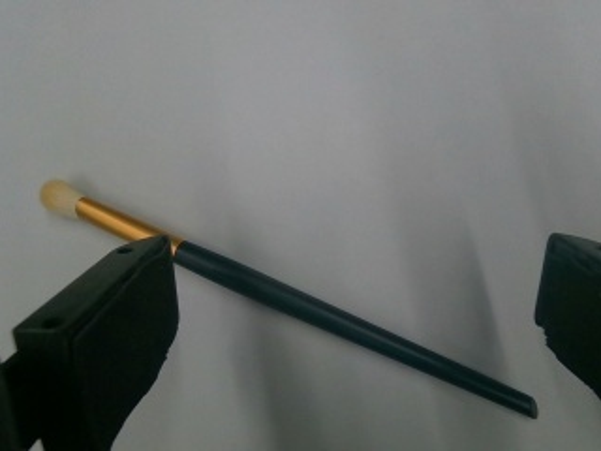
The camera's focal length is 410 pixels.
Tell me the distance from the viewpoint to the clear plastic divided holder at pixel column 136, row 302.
I can't tell, because I don't see any clear plastic divided holder.
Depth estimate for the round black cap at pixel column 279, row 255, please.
I don't see the round black cap anywhere in the frame.
